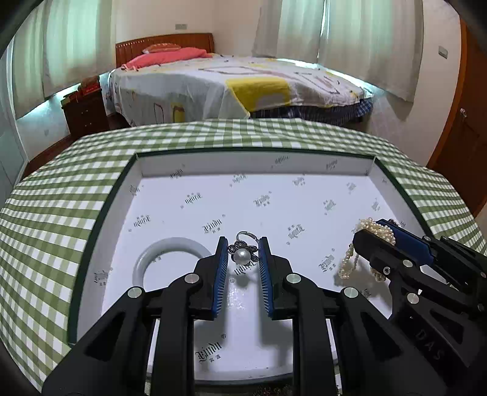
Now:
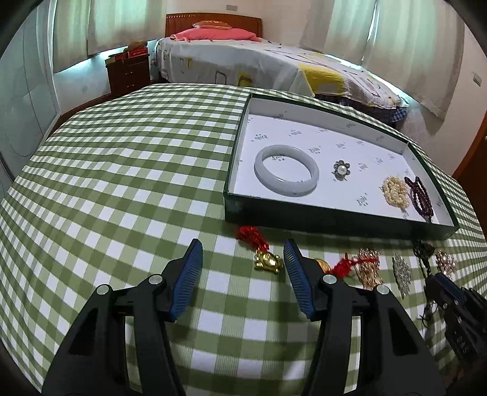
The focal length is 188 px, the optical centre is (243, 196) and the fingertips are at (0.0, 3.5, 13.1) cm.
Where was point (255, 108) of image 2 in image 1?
[146, 170]
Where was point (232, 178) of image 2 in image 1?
[82, 314]
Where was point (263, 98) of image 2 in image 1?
[152, 156]
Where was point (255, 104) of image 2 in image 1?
[142, 167]
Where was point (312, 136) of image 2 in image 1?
[219, 196]
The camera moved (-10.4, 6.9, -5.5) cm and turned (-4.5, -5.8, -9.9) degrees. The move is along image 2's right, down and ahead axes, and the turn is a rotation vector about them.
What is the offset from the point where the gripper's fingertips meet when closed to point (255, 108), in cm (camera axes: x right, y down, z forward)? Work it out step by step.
In image 1: (146, 170)
Lens distortion: too large to triangulate
Depth: about 26.4 cm
Right of the camera: about 1.8 cm
Down from the camera: about -13.4 cm
From the fingertips = (right, down, depth) - fingertips = (1.8, -13.4, 26.4) - (0.0, 3.5, 13.1) = (1.8, -16.9, 13.3) cm
Between the fingers? no
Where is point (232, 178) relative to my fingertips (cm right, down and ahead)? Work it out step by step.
In image 1: (82, 314)
Lens distortion: too large to triangulate
Depth: about 14.5 cm
Right of the camera = (x - centre x) * depth / focal length = (232 - 243) * 14.5 / 188 = -0.8 cm
Down from the camera = (y - centre y) * depth / focal length = (178 - 196) * 14.5 / 188 = -1.4 cm
From the fingertips = (right, down, depth) - fingertips = (-0.8, -1.4, 14.5) - (0.0, 3.5, 13.1) = (-0.8, -4.9, 1.4) cm
Between the fingers? no
